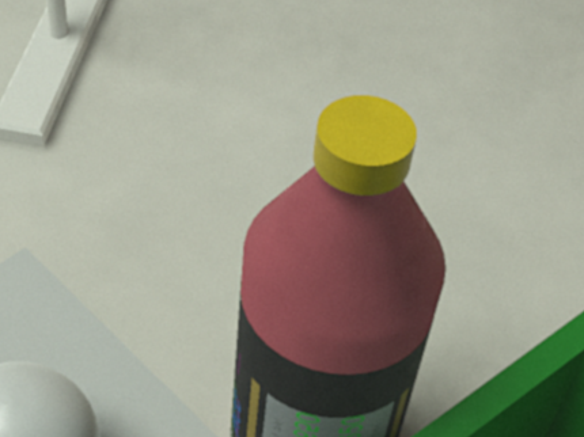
Question: Report the depth value at point 375,325.
Answer: about 363 mm

Question: So how far is point 375,325 from the bottle located at 332,314?
Answer: about 15 mm

Question: For this image, determine the depth of the bottle located at 332,314.
Answer: about 361 mm

Question: Distance, point 292,425 to point 291,168?
Answer: about 219 mm

Question: How do point 387,304 and point 291,168 compare, which is closer to the camera?
Answer: point 387,304

Question: what is distance of point 292,425 to the camera
Answer: about 409 mm

Question: I want to know how far point 562,71 is from the camera.
Answer: about 671 mm

Question: What depth would a depth sensor at the camera report for point 473,426?
Answer: about 421 mm

